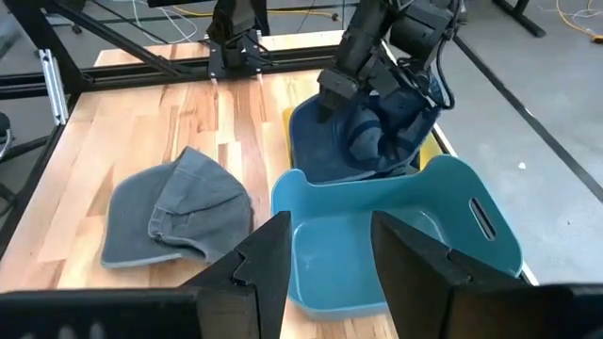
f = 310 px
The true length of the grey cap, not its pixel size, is 22.6 cm.
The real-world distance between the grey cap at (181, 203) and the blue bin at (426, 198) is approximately 39.2 cm.
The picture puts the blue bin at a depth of 48.0 cm.
